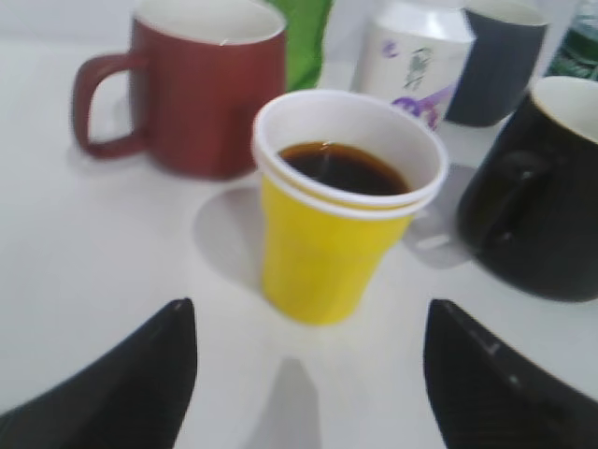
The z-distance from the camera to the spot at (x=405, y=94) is 252 millimeters.
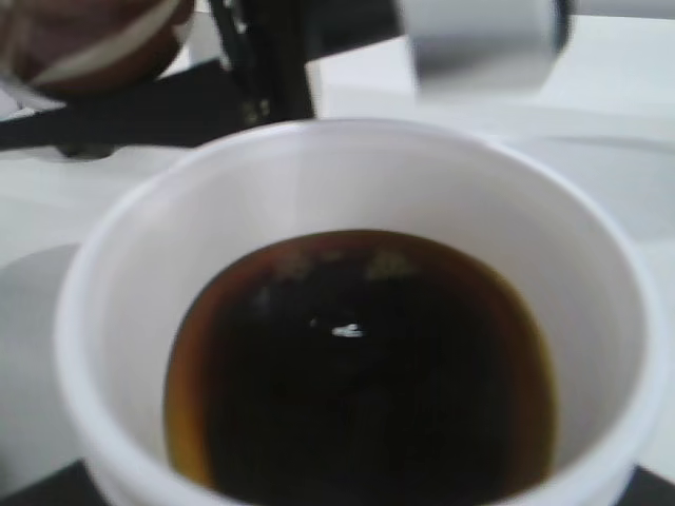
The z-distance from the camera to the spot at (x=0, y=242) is 264 millimeters.
